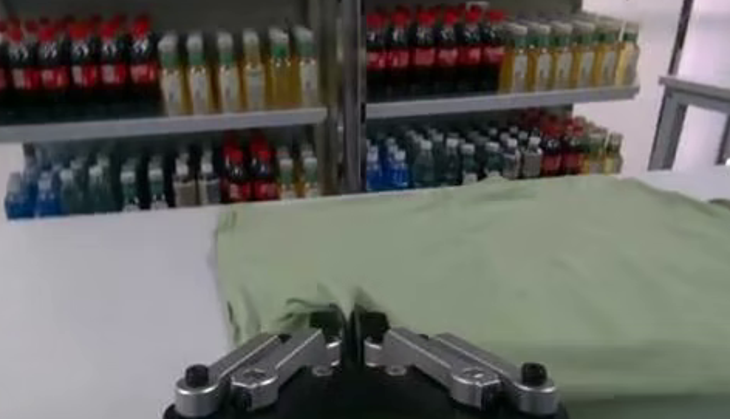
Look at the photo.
The shirt at column 549, row 283 has a depth from the camera of 429mm.
The spot at pixel column 696, row 8 sits 2294mm from the camera.
The photo places the spot at pixel column 36, row 67 at a depth of 1172mm.
The depth at the spot at pixel column 390, row 98 is 1437mm.
Measured from the camera, the spot at pixel column 540, row 251 is 485mm away.
The spot at pixel column 365, row 206 lies at roughly 584mm from the camera.
